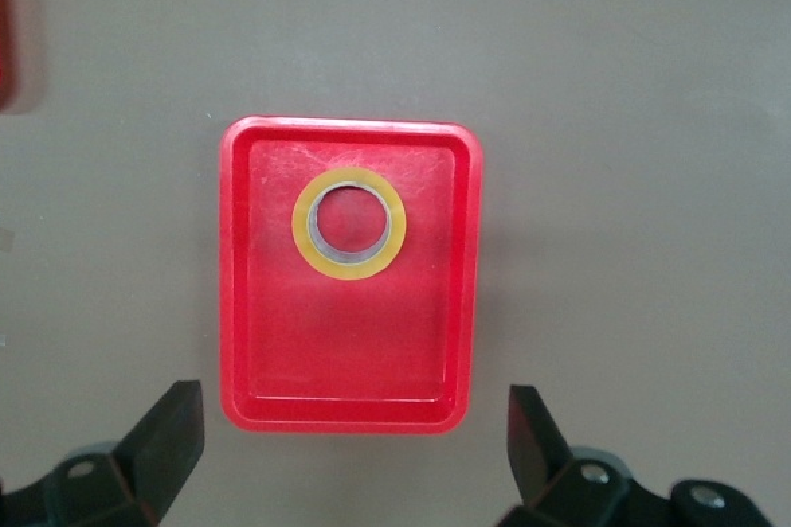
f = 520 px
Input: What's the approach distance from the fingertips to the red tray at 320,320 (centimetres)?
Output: Around 39.9 centimetres to go.
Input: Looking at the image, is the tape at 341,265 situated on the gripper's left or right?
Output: Confirmed: left.
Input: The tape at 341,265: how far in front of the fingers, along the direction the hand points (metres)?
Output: Roughly 0.349 metres.
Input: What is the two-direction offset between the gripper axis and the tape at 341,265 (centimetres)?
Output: Go 3.8 centimetres left and 3.8 centimetres down.
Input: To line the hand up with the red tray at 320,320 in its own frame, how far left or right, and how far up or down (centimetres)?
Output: Shift 6.7 centimetres left and 11.1 centimetres down.
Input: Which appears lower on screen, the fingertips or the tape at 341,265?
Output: The fingertips are lower in the picture.
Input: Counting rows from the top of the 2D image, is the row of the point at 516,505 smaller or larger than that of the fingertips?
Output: The row number is larger for the point at 516,505.
